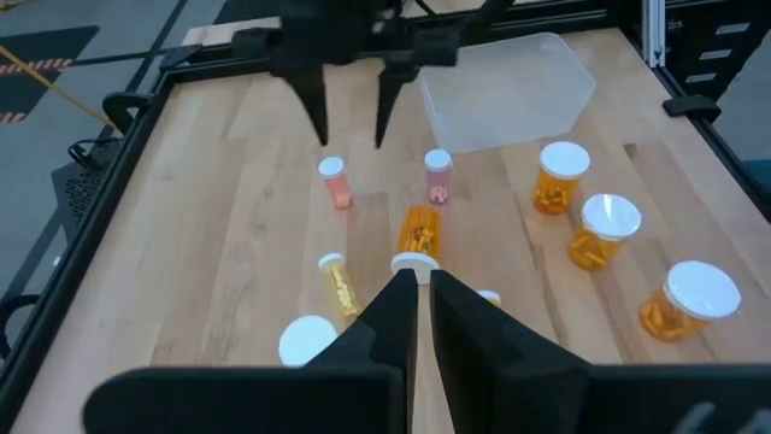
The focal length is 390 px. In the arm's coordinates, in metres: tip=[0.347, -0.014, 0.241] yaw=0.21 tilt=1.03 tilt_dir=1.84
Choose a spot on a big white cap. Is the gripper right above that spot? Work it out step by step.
Big white cap: pixel (702, 293)
Spot straight below the gripper: below the image
Error right in the image ≈ 0.198 m
Error up in the image ≈ 0.080 m
Image right, in the arm's axes = (cos(yaw), sin(yaw)) = (cos(0.21), sin(0.21)) = (0.978, 0.208)
Image up, in the arm's axes = (-sin(yaw), cos(yaw)) = (-0.208, 0.978)
Move = error right × image right + error up × image up = 0.198 × (0.978, 0.208) + 0.080 × (-0.208, 0.978) = (0.177, 0.119) m
Target = tip + move = (0.347, -0.014) + (0.177, 0.119) = (0.524, 0.105) m
Distance to move = √(0.177² + 0.119²) = 0.213 m
Lined up (within 0.02 m)? 0.213 ≥ 0.02, so no
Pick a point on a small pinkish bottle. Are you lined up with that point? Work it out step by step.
Small pinkish bottle: pixel (330, 166)
Spot straight below the gripper: below the image
Error right in the image ≈ -0.090 m
Error up in the image ≈ 0.243 m
Image right, in the arm's axes = (cos(yaw), sin(yaw)) = (cos(0.21), sin(0.21)) = (0.978, 0.208)
Image up, in the arm's axes = (-sin(yaw), cos(yaw)) = (-0.208, 0.978)
Move = error right × image right + error up × image up = -0.090 × (0.978, 0.208) + 0.243 × (-0.208, 0.978) = (-0.139, 0.219) m
Target = tip + move = (0.347, -0.014) + (-0.139, 0.219) = (0.208, 0.205) m
Distance to move = √((-0.139)² + 0.219²) = 0.259 m
Lined up (within 0.02 m)? 0.259 ≥ 0.02, so no
